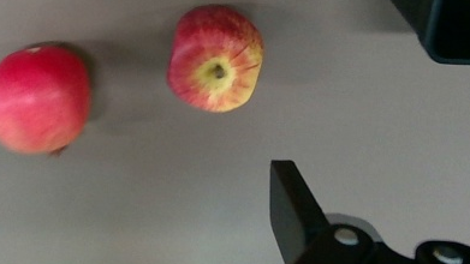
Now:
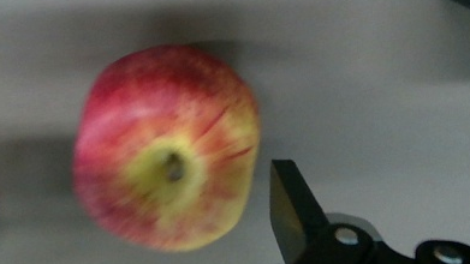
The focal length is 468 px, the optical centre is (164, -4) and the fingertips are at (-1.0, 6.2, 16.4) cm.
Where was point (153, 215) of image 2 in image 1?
[207, 94]
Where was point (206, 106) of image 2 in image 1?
[237, 43]
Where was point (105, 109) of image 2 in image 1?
[187, 42]
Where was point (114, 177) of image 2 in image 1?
[190, 75]
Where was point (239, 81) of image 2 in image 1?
[254, 29]
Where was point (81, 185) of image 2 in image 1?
[172, 78]
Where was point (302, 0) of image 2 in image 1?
out of view
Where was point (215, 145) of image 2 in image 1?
[241, 62]
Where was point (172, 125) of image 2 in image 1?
[220, 52]
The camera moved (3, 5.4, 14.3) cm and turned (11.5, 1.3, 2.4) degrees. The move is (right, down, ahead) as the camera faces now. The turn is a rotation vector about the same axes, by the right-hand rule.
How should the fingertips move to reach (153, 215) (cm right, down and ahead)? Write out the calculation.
Same point in image 1: (207, 94)
Lens distortion: small
With the camera's turn undone = (207, 94) rotated by (-11.5, -1.3, -2.4) degrees = (205, 196)
Disparity in x = 205 - 153 = 52 px
Pixels from centre = 205 - 164 = 41 px
Depth = (focal length · move right - pixels from centre · move ahead) / disparity = (468 · 3 - 41 · 14.3) / 52 = (1404 - 586.3) / 52 = 817.7 / 52 = 15.7 cm
Right of the camera = (x - centre x) · depth / focal length = (153 - 164) · 15.7 / 468 = -0.4 cm
Down from the camera = (y - centre y) · depth / focal length = (215 - (-4)) · 15.7 / 468 = 7.3 cm
Offset = (right, down, depth) - fingertips = (-0.4, 7.3, 15.7) - (-1.0, 6.2, 16.4) = (0.6, 1.1, -0.7) cm
Between the fingers? maybe
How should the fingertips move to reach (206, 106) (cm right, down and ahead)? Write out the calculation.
Same point in image 1: (237, 43)
Lens distortion: small
With the camera's turn undone = (237, 43) rotated by (-11.5, -1.3, -2.4) degrees = (233, 138)
Disparity in y = 138 - 106 = 32 px
Pixels from centre = 138 - (-4) = 142 px
Depth = (focal length · move down - pixels from centre · move ahead) / disparity = (468 · 5.4 - 142 · 14.3) / 32 = (2527.2 - 2030.6) / 32 = 496.6 / 32 = 15.5 cm
Right of the camera = (x - centre x) · depth / focal length = (206 - 164) · 15.5 / 468 = 1.4 cm
Down from the camera = (y - centre y) · depth / focal length = (106 - (-4)) · 15.5 / 468 = 3.6 cm
Offset = (right, down, depth) - fingertips = (1.4, 3.6, 15.5) - (-1.0, 6.2, 16.4) = (2.4, -2.6, -0.9) cm
Between the fingers? no
